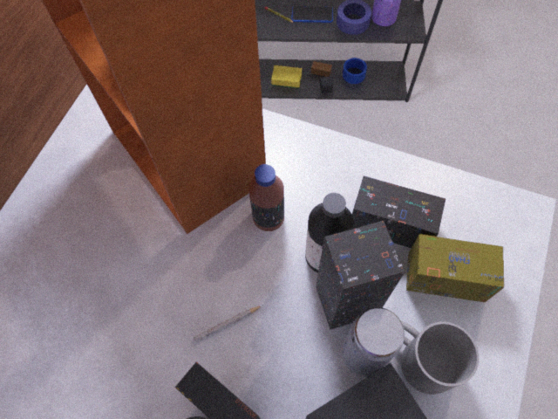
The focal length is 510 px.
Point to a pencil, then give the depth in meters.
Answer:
(225, 324), 0.776 meters

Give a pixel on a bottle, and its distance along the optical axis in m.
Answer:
(267,198), 0.752 m

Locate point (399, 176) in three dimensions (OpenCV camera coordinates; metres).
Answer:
(0.210, -0.057, 0.892)

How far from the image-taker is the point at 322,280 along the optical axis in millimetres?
728

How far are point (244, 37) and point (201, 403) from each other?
1.336 feet

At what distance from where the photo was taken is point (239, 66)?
0.606m

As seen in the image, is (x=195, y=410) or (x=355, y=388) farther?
(x=195, y=410)

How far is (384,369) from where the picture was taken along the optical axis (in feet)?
2.158

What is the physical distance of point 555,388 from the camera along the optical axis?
1546 millimetres

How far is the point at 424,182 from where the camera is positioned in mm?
886

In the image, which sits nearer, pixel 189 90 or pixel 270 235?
pixel 189 90

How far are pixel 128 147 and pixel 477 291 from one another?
0.625m

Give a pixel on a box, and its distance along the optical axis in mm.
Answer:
(398, 210), 778 mm

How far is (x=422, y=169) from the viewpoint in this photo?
897mm

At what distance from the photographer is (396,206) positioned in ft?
2.563

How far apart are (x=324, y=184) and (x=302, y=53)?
1.377m

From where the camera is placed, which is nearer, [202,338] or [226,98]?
[226,98]

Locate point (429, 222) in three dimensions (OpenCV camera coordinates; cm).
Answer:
(22.5, 1.9, 76.9)

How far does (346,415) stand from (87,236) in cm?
50.2

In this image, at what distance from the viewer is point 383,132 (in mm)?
1953
